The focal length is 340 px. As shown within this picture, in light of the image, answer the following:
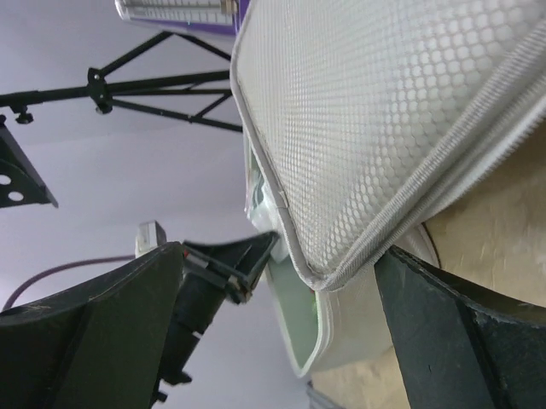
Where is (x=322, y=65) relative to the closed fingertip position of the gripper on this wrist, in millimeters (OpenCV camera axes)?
(23, -91, 18)

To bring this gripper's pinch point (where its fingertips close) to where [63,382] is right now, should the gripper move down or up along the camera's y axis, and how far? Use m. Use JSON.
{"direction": "down", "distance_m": 0.018}

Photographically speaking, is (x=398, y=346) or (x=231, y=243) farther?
(x=231, y=243)

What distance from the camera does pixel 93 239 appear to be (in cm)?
83.0

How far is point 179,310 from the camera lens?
375 mm

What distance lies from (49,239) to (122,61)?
0.518m

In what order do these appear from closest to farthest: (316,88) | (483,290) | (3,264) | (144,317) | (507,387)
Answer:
(507,387), (483,290), (144,317), (316,88), (3,264)

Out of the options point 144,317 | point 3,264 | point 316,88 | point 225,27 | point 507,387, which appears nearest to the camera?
point 507,387

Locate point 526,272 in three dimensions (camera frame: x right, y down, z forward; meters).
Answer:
(0.115, 0.029, 0.154)

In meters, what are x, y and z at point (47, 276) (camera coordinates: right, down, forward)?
(-0.549, 0.158, 0.784)

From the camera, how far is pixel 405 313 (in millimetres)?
112

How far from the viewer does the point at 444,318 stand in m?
0.086

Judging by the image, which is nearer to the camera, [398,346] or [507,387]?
[507,387]

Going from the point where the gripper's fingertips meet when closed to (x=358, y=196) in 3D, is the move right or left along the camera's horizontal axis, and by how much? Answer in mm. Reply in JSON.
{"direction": "right", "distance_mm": 32}

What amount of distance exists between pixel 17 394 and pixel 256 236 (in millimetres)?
366

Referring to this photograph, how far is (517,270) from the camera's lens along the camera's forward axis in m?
0.159

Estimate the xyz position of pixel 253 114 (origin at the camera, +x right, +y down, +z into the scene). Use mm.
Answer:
(-20, -73, 258)

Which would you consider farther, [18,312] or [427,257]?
[427,257]

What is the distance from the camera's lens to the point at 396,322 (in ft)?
0.400

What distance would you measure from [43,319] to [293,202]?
0.136 meters

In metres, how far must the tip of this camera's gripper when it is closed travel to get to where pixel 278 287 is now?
0.265

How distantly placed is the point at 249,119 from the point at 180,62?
0.580 m

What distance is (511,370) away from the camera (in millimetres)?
62

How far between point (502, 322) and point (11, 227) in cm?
103.1

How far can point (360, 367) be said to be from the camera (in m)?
0.402

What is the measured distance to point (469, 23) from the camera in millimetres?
93
